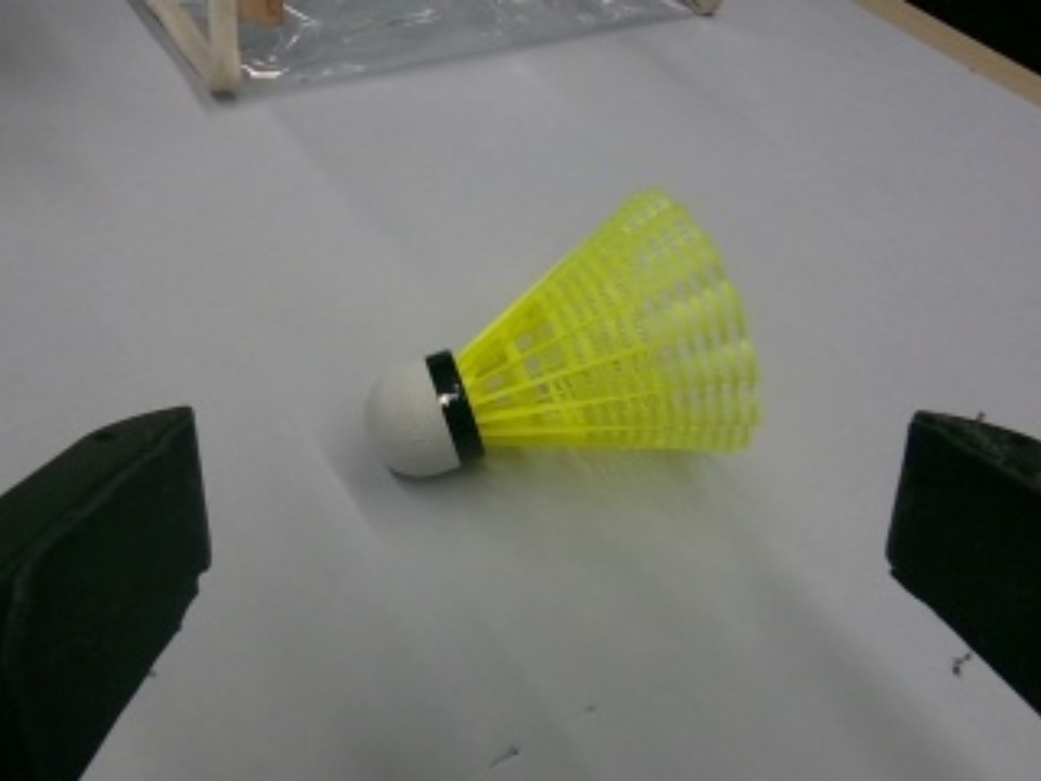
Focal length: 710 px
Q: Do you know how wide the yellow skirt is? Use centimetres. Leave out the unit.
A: 5.3
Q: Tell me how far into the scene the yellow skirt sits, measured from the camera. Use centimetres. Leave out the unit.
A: 14.2
